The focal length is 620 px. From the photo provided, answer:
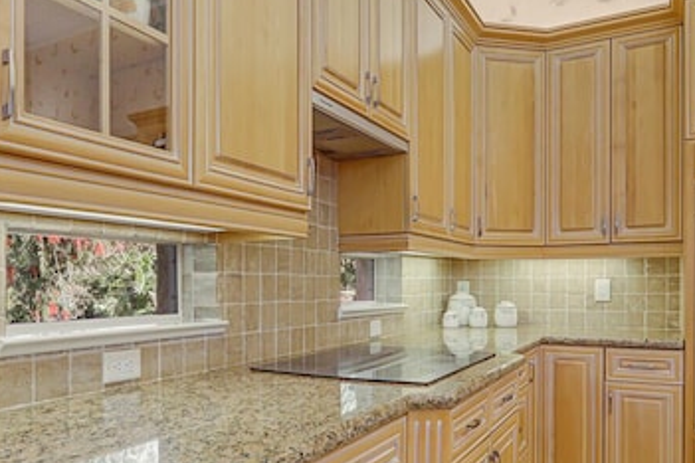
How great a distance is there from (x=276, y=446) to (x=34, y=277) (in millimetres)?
697

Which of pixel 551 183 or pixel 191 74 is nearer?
pixel 191 74

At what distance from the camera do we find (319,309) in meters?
2.30

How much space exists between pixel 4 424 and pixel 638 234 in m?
2.96

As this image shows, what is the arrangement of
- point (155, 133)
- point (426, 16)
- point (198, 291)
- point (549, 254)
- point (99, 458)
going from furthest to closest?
point (549, 254), point (426, 16), point (198, 291), point (155, 133), point (99, 458)

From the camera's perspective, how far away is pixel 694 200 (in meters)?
2.86

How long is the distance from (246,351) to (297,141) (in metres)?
0.68

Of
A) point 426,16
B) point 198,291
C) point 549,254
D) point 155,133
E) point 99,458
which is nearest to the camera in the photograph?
point 99,458

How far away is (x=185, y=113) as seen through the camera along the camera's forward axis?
1256 mm

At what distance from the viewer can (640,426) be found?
294 cm

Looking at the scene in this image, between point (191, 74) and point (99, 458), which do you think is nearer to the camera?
point (99, 458)

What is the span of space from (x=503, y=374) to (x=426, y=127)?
1038 mm

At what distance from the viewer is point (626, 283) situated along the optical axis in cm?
349

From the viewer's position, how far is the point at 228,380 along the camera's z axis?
1607 millimetres

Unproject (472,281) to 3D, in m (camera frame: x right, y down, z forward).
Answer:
(0.72, 0.30, 3.79)

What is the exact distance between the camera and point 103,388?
1.38m

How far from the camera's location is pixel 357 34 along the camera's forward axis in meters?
1.97

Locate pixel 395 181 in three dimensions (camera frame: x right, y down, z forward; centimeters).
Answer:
(17, -19, 240)

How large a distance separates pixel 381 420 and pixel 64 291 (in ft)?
2.57

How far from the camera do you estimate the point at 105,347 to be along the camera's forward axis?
1392mm

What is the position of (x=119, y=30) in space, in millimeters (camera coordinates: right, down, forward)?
(-428, -377, 1114)

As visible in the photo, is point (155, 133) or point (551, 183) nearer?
point (155, 133)

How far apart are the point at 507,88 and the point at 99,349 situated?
8.57 ft
